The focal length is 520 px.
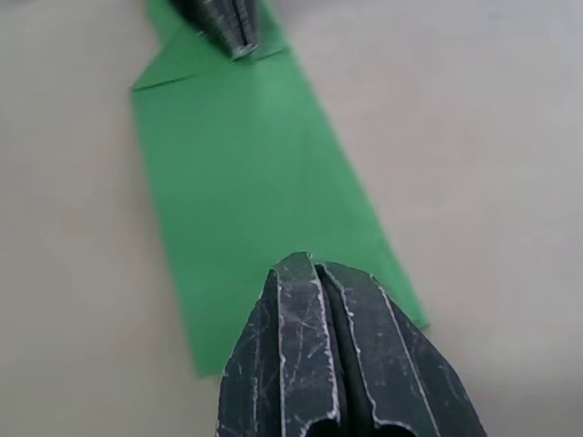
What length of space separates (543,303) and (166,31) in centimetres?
11.4

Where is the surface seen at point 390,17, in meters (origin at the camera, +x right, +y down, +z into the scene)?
(0.026, -0.053, 0.136)

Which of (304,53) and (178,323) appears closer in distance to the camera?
(178,323)

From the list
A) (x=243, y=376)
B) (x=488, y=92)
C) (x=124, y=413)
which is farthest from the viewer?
(x=488, y=92)

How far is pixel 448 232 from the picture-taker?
0.109 meters

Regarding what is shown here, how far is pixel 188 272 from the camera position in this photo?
0.109 meters

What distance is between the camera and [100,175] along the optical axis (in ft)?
0.385

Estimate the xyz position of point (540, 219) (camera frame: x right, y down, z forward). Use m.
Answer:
(0.051, 0.000, 0.108)

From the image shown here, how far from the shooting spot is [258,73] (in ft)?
0.440

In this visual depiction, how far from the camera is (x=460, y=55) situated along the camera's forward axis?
0.129 meters

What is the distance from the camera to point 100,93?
0.128 meters

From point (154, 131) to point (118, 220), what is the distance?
1.02 inches

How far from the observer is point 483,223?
0.357ft

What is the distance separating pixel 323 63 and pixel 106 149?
0.186ft

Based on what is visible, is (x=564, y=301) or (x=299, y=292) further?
(x=564, y=301)

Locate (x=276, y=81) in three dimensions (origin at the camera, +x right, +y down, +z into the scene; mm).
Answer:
(-4, -35, 133)

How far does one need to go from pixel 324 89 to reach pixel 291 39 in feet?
0.063

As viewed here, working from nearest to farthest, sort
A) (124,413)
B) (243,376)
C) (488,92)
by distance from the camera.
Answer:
(243,376) → (124,413) → (488,92)

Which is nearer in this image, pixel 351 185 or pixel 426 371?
pixel 426 371

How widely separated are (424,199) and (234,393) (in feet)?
0.218

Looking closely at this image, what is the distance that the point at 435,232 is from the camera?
11.0 centimetres

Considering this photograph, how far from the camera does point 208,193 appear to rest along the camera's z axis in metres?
0.119
